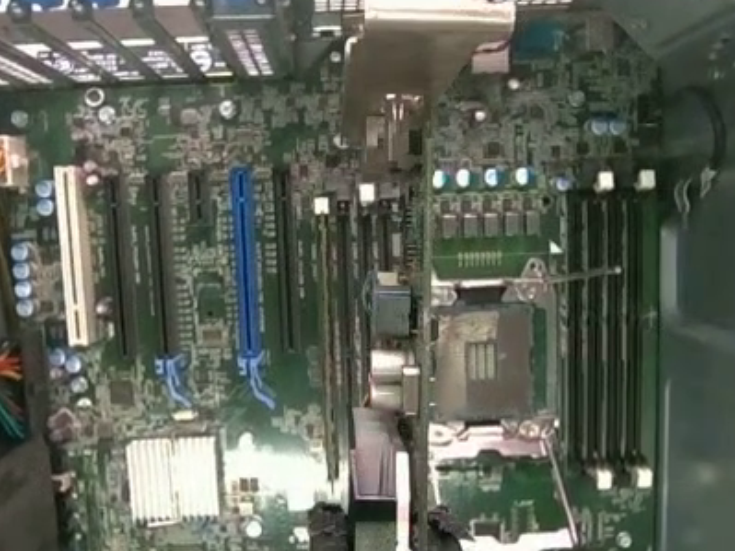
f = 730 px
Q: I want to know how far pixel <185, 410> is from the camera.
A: 14.2 in.
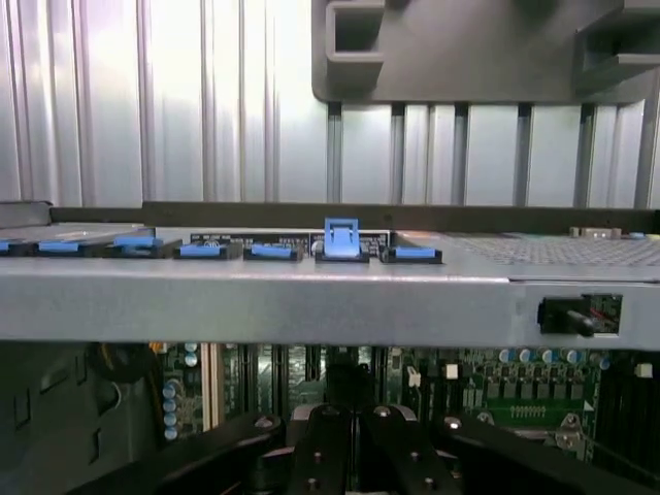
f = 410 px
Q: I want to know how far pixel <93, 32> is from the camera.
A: 9.7 in.
